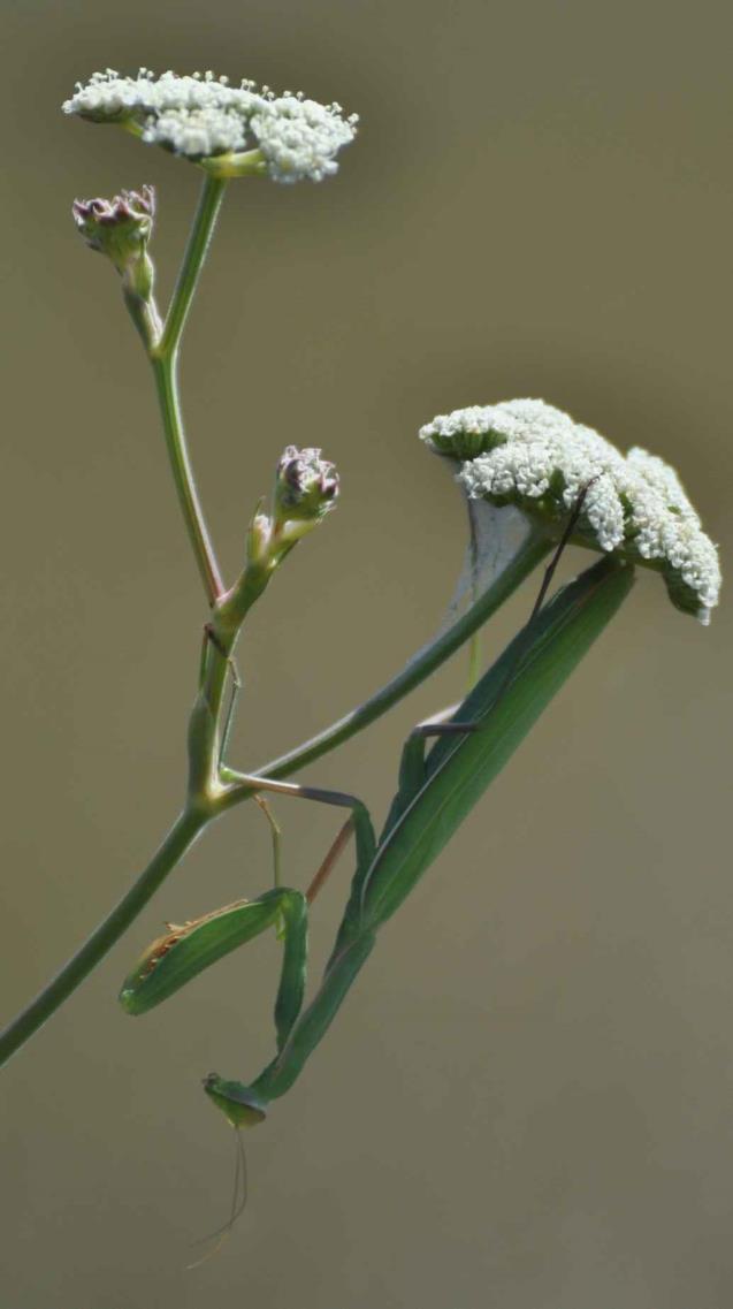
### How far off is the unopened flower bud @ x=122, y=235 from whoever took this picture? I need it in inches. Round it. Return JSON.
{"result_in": 9}

